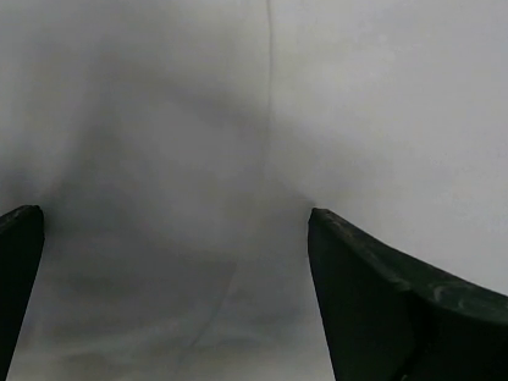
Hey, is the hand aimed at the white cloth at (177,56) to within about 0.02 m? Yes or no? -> no
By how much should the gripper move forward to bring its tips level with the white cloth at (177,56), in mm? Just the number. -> 26
